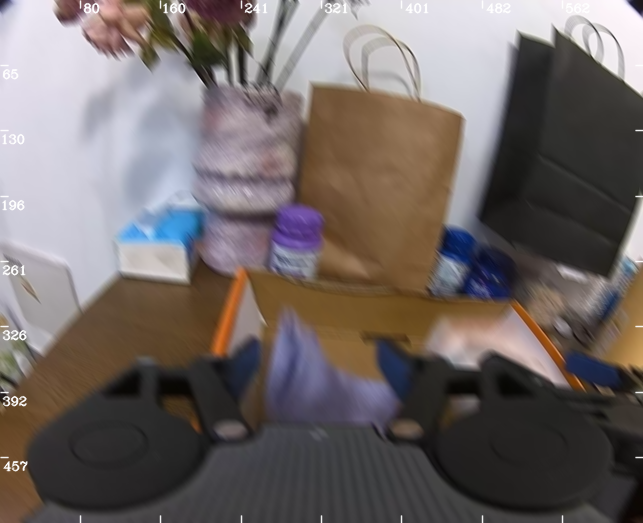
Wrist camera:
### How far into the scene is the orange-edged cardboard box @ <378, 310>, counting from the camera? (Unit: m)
0.309

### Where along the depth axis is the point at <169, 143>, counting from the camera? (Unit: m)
0.419

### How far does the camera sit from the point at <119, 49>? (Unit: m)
0.181

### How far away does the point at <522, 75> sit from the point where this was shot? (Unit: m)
0.289

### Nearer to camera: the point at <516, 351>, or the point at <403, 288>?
point at <516, 351>

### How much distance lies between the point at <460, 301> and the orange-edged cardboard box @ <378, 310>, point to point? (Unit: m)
0.096

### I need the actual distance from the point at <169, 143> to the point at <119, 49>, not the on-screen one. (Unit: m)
0.244

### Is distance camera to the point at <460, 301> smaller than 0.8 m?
yes

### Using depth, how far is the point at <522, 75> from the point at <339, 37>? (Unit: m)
0.270

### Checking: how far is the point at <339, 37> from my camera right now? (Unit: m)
0.328

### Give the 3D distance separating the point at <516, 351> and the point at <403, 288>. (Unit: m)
0.180

